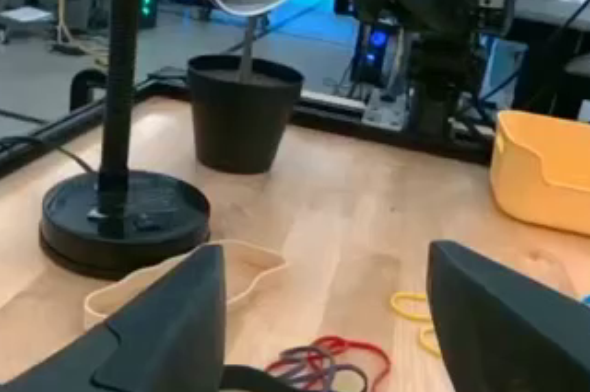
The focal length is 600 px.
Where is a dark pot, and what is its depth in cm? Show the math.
Pixel: (240, 111)
Endpoints: (192, 115), (290, 115)
Span in pixels = 290 - 192 = 98 px
True span ~ 9.6 cm
Distance = focal length * true span / span in pixels = 600 * 9.6 / 98 = 58.8 cm
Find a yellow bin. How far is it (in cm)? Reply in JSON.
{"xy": [585, 199], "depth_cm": 56.3}
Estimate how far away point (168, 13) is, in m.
5.552
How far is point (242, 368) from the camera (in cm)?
32.6
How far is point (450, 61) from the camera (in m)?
0.704
